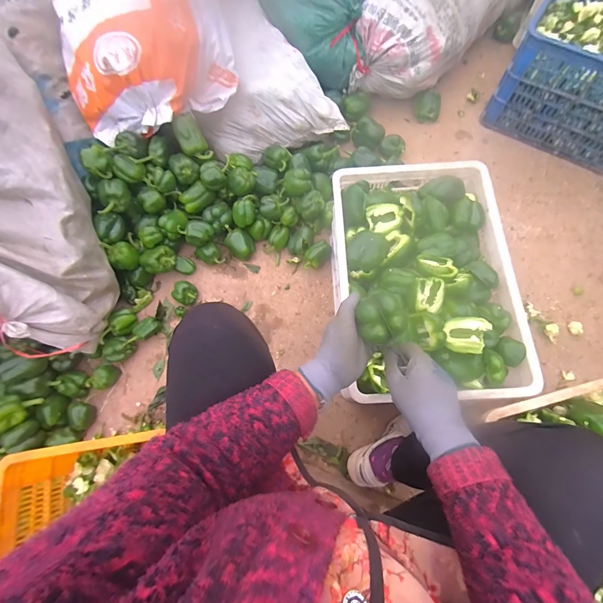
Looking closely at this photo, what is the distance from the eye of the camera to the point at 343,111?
3.638 ft

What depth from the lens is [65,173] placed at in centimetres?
76.4

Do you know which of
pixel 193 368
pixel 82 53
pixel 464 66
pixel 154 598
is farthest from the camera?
pixel 464 66

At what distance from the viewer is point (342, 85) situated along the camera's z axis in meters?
1.057

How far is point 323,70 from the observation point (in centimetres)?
103.7

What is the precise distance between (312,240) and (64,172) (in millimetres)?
651

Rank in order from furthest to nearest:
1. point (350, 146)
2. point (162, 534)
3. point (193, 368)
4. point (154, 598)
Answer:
point (350, 146) > point (193, 368) > point (162, 534) > point (154, 598)

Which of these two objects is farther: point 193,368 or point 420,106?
point 420,106

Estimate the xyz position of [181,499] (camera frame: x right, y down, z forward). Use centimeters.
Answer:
(-10.6, 17.5, 27.9)

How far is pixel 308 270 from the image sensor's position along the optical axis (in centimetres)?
95.6

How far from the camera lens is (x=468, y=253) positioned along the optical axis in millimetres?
662

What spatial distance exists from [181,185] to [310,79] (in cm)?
49.4

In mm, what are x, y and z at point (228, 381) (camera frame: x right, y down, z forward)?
(-102, 113, 444)

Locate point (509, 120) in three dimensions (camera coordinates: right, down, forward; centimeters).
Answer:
(69.2, -60.4, 104.8)

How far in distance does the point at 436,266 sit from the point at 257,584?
0.599 m

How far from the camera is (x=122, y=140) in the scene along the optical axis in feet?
2.815

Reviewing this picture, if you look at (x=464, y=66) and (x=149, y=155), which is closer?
(x=149, y=155)

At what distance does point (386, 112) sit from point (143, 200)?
0.890 metres

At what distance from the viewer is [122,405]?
2.789ft

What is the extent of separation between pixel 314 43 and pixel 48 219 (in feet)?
3.031

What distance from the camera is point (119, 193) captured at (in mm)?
844

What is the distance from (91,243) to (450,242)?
32.72 inches

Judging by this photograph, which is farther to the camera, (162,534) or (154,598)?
(162,534)
